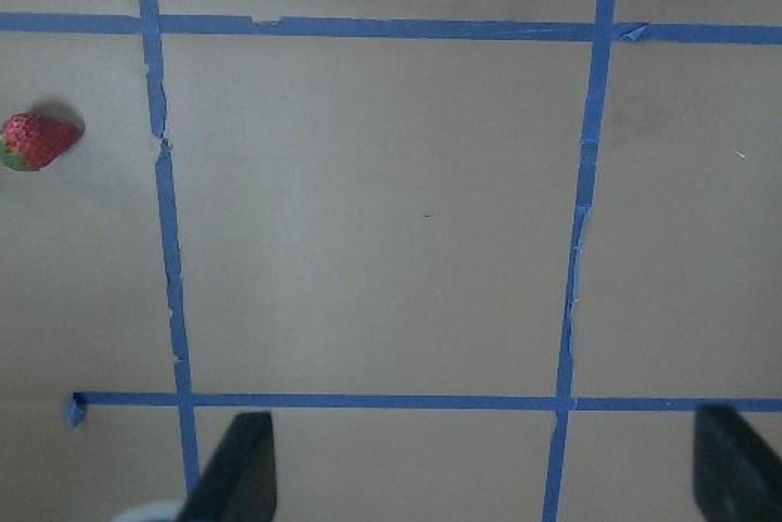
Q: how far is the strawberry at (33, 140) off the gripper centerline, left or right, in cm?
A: left 22.1
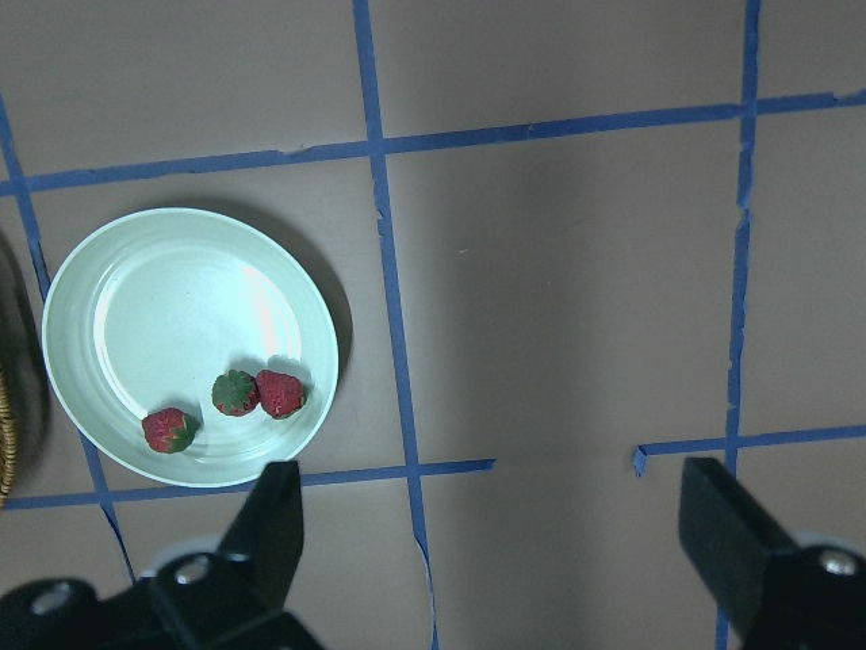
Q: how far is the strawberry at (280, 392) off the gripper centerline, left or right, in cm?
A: left 12.7
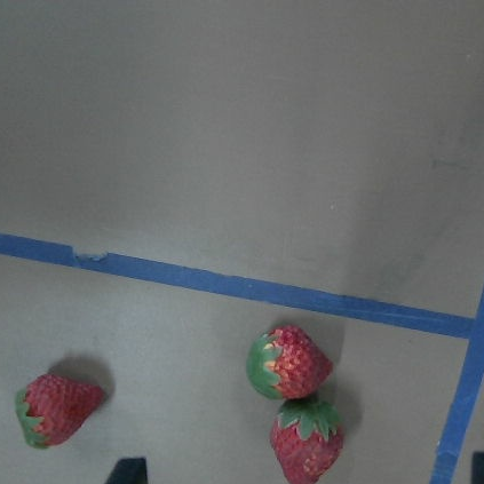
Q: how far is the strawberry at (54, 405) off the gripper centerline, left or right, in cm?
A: left 10.6
